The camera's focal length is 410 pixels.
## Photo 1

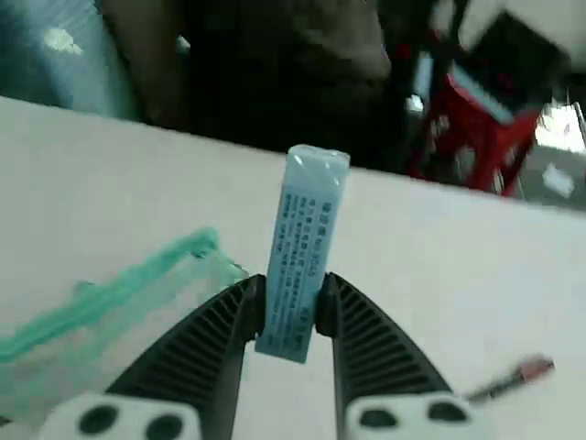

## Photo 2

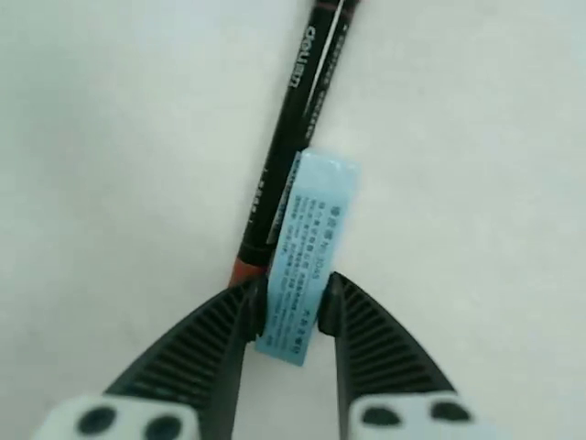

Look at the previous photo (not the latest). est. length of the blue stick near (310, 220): 2.8 in.
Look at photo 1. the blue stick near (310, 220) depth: 5.0 in.
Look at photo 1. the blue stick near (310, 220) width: 0.7 in.
